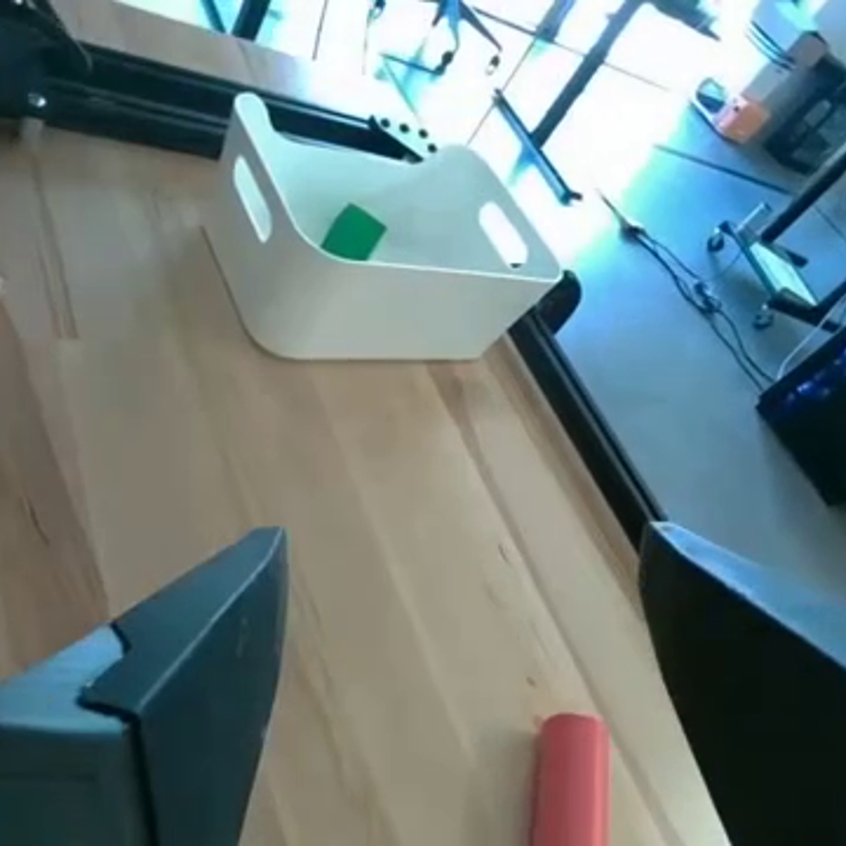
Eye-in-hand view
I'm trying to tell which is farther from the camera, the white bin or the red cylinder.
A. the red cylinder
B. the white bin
B.
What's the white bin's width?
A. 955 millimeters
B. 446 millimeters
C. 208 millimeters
C.
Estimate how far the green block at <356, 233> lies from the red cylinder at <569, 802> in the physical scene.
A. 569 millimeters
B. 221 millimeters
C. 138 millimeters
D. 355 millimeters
D.
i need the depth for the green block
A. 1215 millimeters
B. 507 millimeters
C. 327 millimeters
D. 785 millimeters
B.
